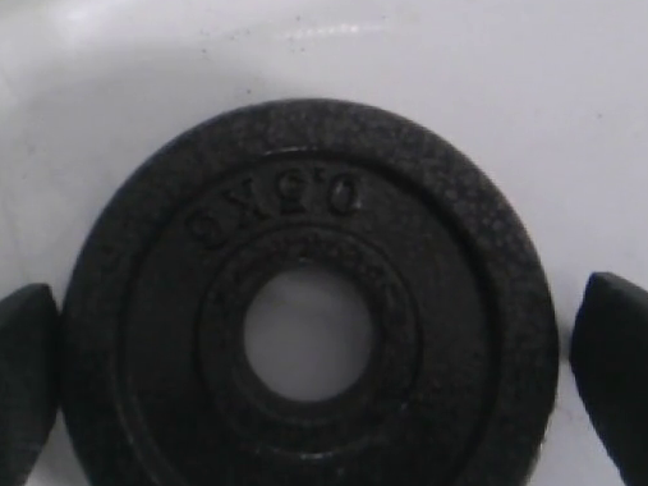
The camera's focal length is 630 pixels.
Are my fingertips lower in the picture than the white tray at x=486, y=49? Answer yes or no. Yes
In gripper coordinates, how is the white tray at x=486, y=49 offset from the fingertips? Right by 34 millimeters / up by 49 millimeters / forward by 30 millimeters
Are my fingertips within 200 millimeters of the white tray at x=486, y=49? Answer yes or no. Yes
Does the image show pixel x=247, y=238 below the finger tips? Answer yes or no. No
